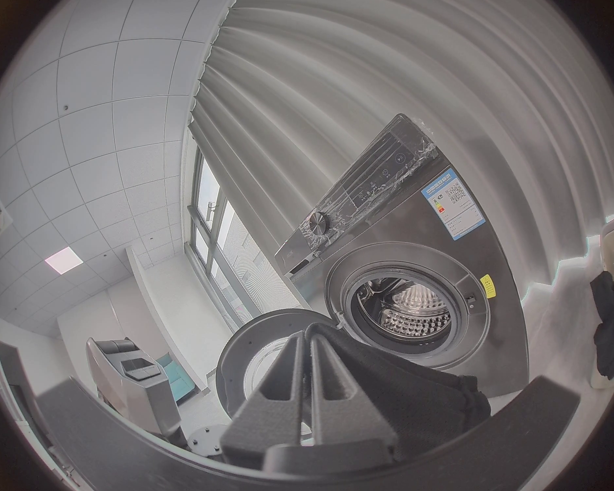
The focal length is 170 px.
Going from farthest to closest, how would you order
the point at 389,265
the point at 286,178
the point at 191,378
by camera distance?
1. the point at 191,378
2. the point at 286,178
3. the point at 389,265

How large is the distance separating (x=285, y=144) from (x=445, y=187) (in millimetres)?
929

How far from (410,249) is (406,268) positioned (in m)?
0.049

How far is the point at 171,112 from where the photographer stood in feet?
4.155

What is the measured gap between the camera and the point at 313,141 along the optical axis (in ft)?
2.720

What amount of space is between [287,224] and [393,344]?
890mm

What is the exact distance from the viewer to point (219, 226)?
2395 mm

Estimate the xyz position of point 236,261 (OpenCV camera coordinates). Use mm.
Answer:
(-1098, 248, 2528)

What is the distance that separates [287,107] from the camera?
84.7 centimetres

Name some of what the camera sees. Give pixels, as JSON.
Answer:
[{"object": "dark cloth", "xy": [412, 392]}]

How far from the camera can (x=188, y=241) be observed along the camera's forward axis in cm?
353.7

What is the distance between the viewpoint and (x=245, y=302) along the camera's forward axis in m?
2.587

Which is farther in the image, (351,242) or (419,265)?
(351,242)

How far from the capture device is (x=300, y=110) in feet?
2.668

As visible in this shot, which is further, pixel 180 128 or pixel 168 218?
pixel 168 218

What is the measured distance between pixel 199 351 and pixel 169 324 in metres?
0.832

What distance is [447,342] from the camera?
316 mm

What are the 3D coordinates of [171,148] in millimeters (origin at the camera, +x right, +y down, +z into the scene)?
(-1758, -1248, 1648)
